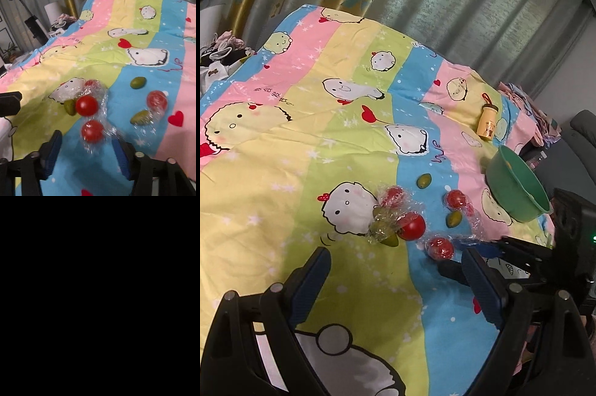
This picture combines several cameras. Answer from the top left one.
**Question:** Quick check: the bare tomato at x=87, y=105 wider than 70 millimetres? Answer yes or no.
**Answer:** no

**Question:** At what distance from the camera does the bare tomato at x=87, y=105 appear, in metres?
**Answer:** 0.161 metres

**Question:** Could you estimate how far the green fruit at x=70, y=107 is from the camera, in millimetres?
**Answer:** 180 millimetres

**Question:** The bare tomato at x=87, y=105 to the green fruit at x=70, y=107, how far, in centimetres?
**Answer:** 3.3 centimetres

